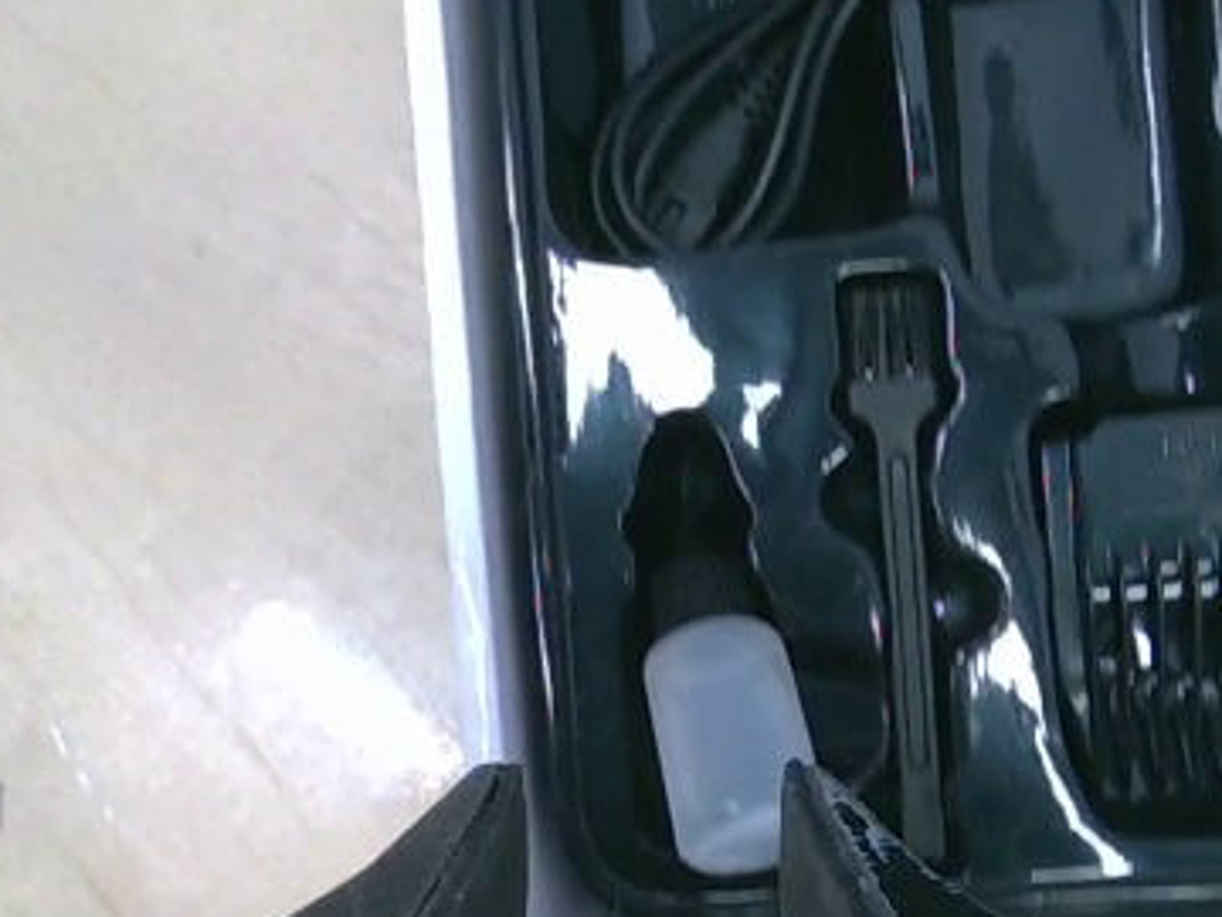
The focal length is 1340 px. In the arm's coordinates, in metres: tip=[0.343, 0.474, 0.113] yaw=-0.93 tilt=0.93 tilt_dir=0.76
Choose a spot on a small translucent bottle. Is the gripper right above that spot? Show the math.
Small translucent bottle: at (728, 721)
Where the gripper would land: (697, 771)
Offset right in the picture ≈ 0.004 m
Offset up in the picture ≈ 0.007 m
Picture right, in the arm's axes = (cos(yaw), sin(yaw)) = (cos(-0.93), sin(-0.93)) = (0.598, -0.802)
Picture up, in the arm's axes = (-sin(yaw), cos(yaw)) = (0.802, 0.598)
Move = offset right * picture right + offset up * picture up = 0.004 * (0.598, -0.802) + 0.007 * (0.802, 0.598) = (0.008, 0.001) m
Target = tip + move = (0.343, 0.474) + (0.008, 0.001) = (0.351, 0.475) m
Distance to move = sqrt(0.008^2 + 0.001^2) = 0.008 m
Lined up (within 0.02 m)? 0.008 < 0.02, so yes
